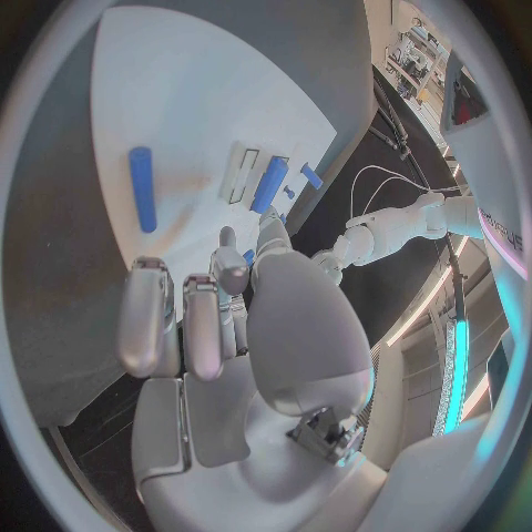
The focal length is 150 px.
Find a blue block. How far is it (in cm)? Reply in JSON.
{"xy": [270, 182], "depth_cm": 16.5}
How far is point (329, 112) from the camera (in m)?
0.188
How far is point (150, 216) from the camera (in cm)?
8.7
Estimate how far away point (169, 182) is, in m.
0.098
